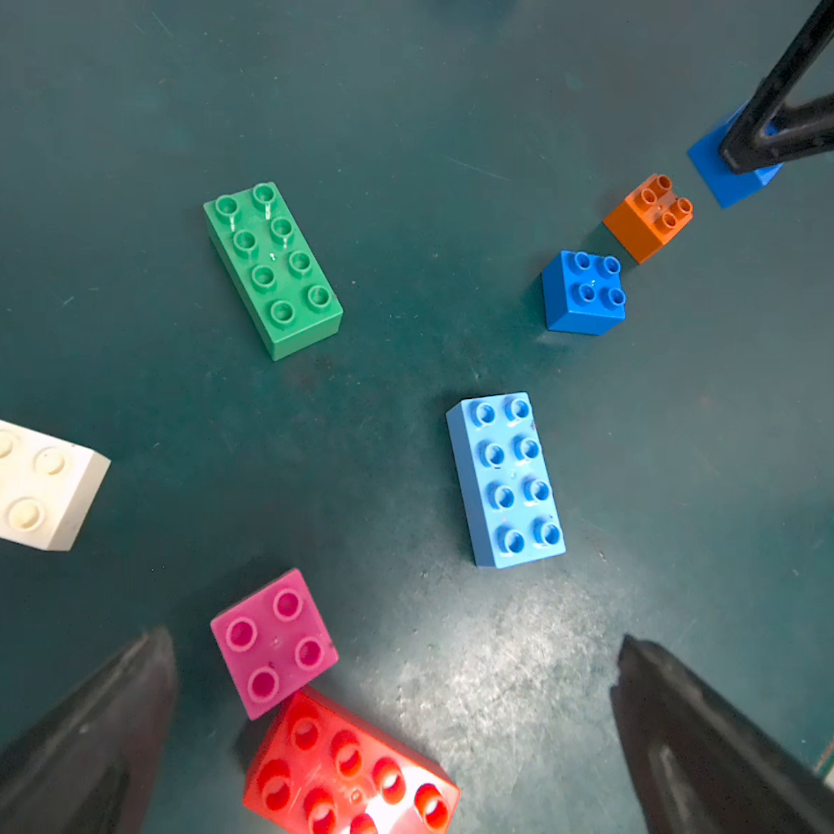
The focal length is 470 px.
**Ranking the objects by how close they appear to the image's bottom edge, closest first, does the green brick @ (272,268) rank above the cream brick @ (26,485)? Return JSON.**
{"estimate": "no"}

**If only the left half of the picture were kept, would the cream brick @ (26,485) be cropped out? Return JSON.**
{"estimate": "no"}

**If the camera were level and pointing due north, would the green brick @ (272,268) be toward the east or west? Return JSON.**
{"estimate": "west"}

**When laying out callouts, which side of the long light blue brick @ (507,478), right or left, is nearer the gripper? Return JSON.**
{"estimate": "left"}

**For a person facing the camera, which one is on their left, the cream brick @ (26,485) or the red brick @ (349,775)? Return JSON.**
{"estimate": "the red brick"}

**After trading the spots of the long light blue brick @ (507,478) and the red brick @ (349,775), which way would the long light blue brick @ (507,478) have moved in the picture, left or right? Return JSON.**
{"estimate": "left"}

